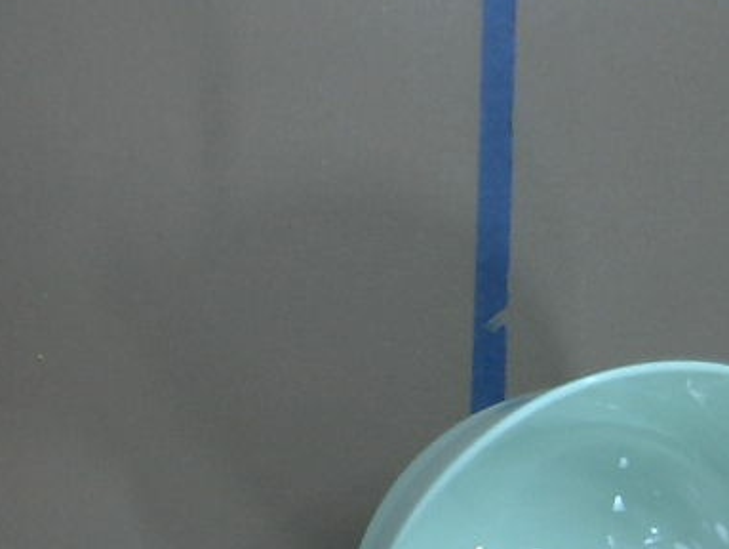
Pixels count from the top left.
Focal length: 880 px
the depth at the spot at pixel (52, 401)?
Around 0.227 m.
Distance of the spot at pixel (151, 288) from the lens?
That's 0.233 m.
0.1 m — is the spot at pixel (335, 460) closer than that to the camera?
no
Depth reading at the spot at pixel (499, 191)?
Looks like 0.254 m.
how far away is the spot at pixel (153, 6) from the camera in this shot
I'd say 0.233 m.
What distance separates the spot at pixel (52, 401) from the spot at pixel (335, 460)?
Around 0.077 m.
depth of the spot at pixel (315, 187)
Around 0.242 m.
